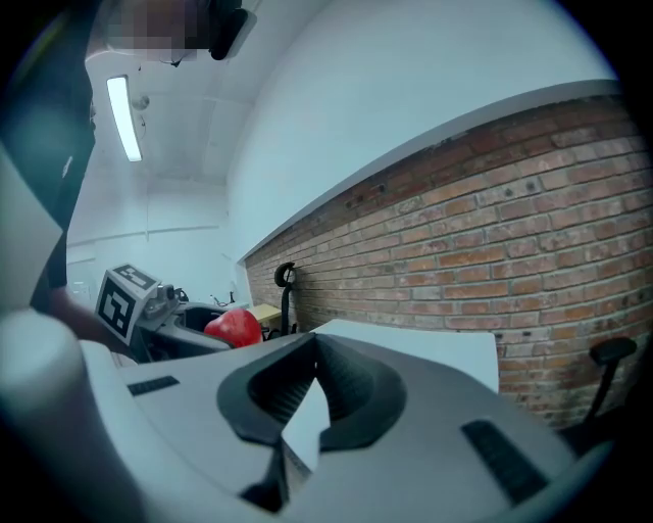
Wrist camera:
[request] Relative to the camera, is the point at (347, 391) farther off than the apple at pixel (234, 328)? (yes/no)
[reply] No.
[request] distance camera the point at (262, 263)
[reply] ~1.742m.
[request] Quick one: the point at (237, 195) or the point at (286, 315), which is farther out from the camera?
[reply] The point at (237, 195).
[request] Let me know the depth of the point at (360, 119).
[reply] ~0.471m.
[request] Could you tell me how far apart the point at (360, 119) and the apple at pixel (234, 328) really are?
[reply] ~0.745m.
